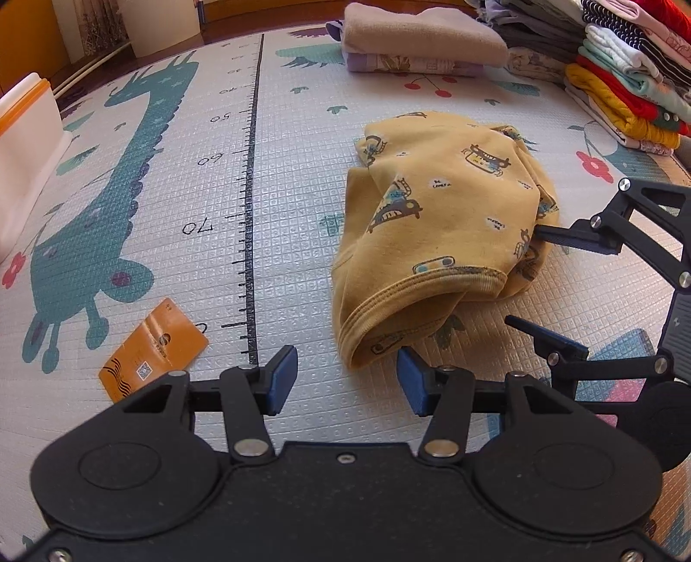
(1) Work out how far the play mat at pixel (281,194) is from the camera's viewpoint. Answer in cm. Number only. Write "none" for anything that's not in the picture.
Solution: 27.2
